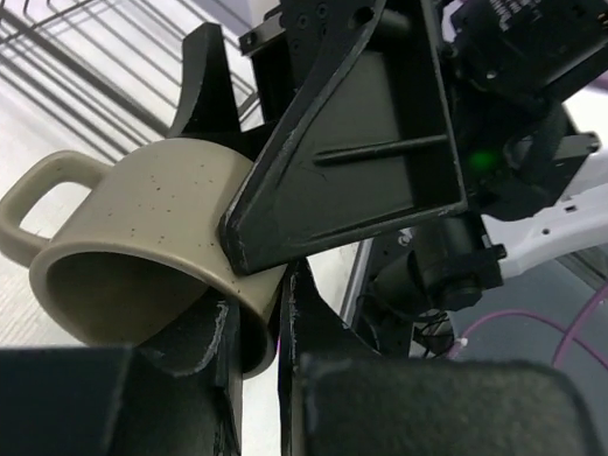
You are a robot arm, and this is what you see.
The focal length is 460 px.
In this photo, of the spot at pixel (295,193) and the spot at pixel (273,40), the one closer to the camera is the spot at pixel (295,193).
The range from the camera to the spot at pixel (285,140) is 11.9 centimeters.
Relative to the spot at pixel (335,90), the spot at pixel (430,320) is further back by 37.0 centimeters.
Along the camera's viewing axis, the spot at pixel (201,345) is 8.2 centimeters out.
